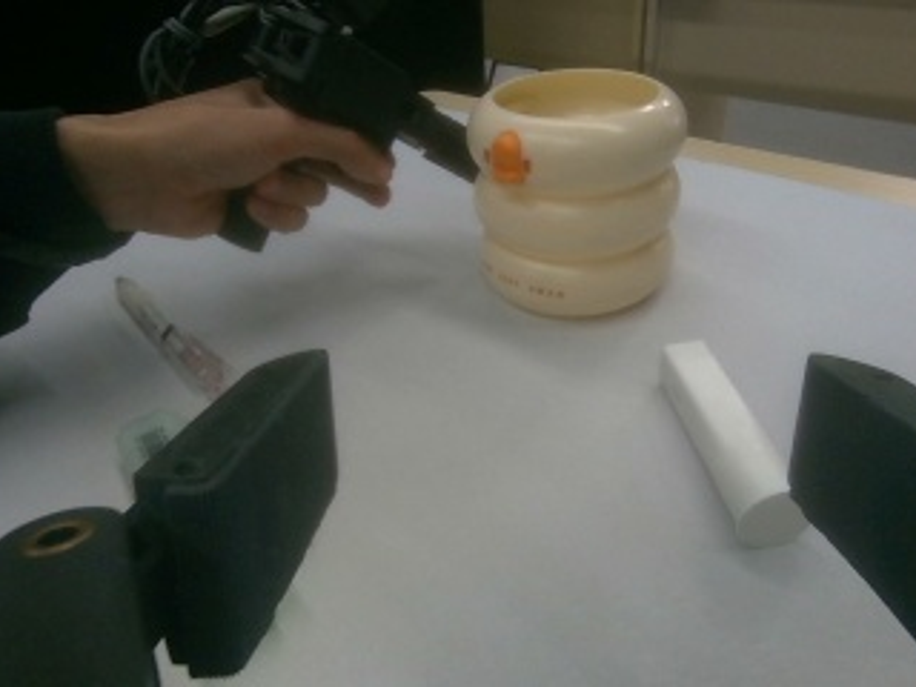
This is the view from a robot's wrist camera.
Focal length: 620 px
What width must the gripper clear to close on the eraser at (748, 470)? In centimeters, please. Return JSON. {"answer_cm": 2.1}
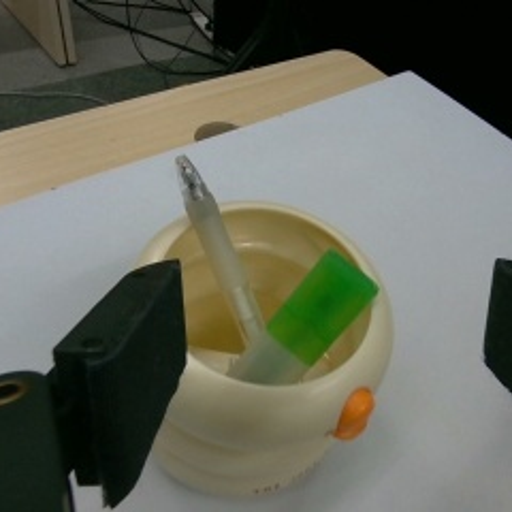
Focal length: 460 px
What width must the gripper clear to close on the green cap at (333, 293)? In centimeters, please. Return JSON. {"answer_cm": 2.4}
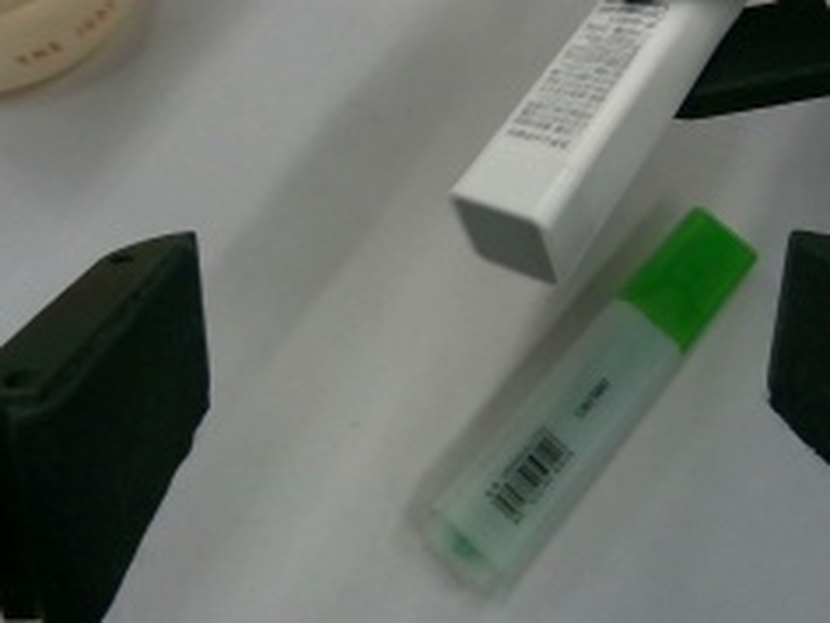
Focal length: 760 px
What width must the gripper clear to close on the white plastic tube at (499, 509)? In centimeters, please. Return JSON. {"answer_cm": 2.5}
